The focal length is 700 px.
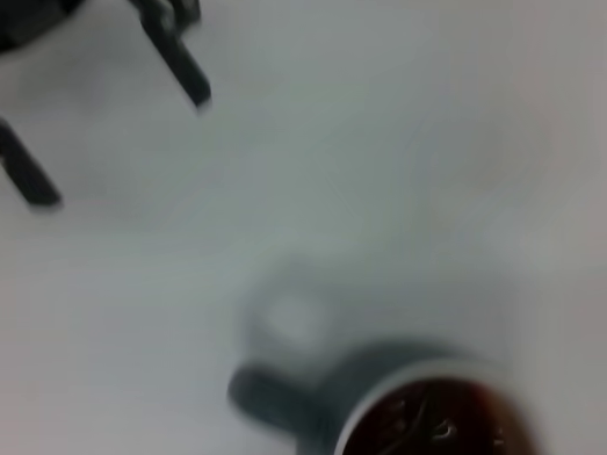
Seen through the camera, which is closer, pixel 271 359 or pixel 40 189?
pixel 40 189

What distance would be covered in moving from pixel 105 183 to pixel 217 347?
89 mm

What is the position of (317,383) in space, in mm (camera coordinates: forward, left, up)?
(311, -6, -69)

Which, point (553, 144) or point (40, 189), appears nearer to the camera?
point (40, 189)

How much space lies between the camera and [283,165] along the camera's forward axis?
0.323 meters

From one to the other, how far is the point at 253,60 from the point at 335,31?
4.2 cm

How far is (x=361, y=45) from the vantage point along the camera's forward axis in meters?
0.332

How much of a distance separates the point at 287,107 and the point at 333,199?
0.158 feet

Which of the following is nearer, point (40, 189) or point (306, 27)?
point (40, 189)

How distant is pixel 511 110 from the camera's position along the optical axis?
33.4cm

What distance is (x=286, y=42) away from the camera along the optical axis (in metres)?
0.329

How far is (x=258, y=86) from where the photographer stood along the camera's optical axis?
12.85 inches

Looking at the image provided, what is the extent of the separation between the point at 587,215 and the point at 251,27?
0.591 ft

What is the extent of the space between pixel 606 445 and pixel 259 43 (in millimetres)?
241

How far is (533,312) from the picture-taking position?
32.5 cm

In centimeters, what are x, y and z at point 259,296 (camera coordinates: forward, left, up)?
(31.6, 2.0, -3.1)

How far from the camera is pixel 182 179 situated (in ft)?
1.047

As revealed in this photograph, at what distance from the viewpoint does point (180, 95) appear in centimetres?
32.3

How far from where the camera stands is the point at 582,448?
12.55 inches

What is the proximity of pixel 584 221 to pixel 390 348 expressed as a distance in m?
0.109

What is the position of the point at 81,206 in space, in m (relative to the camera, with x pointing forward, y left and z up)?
(0.314, 0.099, 0.010)
